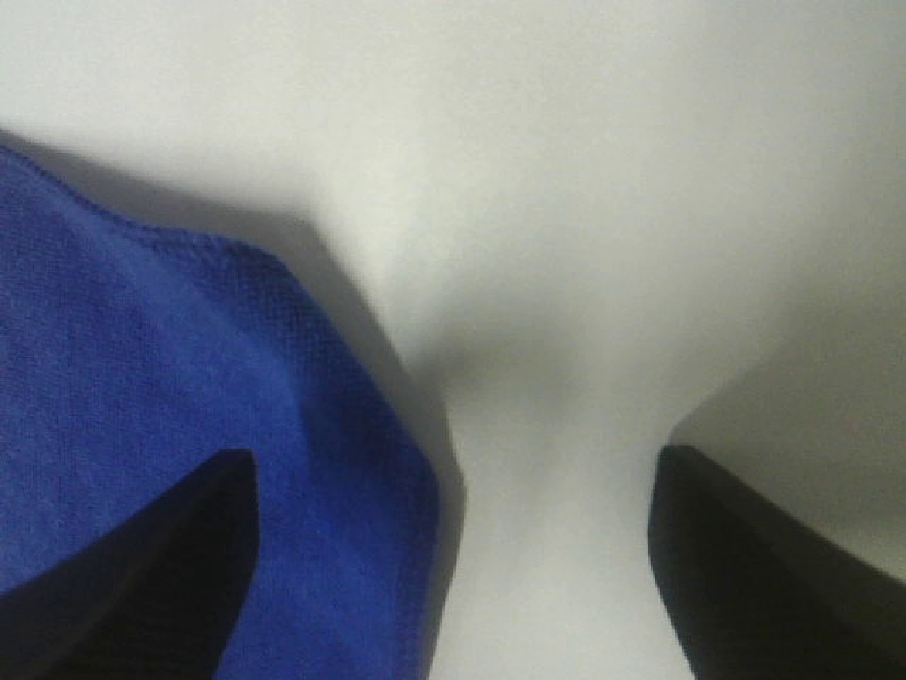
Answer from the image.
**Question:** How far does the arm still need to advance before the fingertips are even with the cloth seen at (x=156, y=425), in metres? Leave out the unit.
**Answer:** 0.042

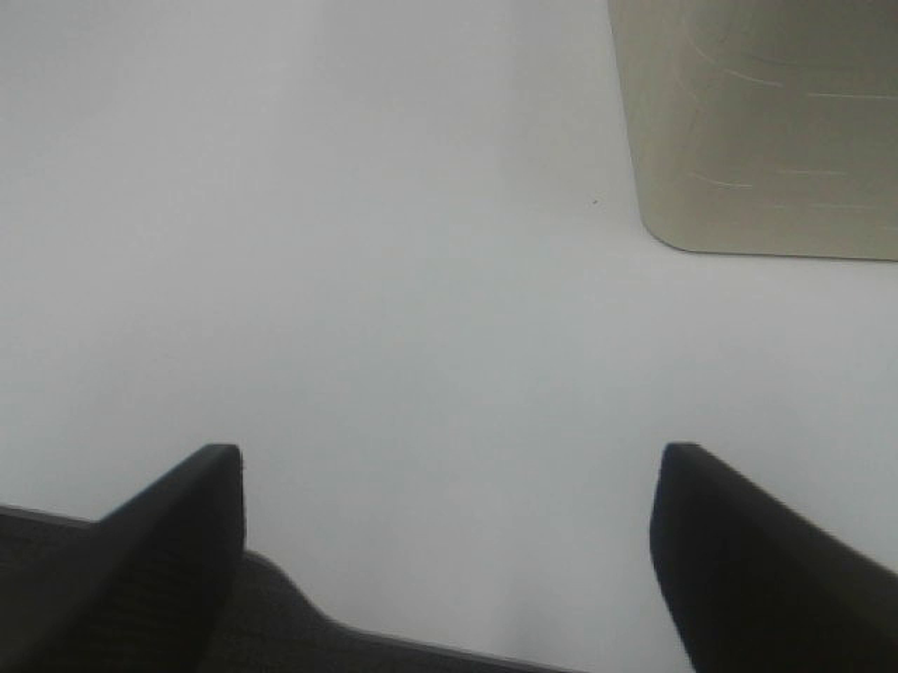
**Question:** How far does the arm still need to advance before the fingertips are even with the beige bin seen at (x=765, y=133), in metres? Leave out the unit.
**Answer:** 0.246

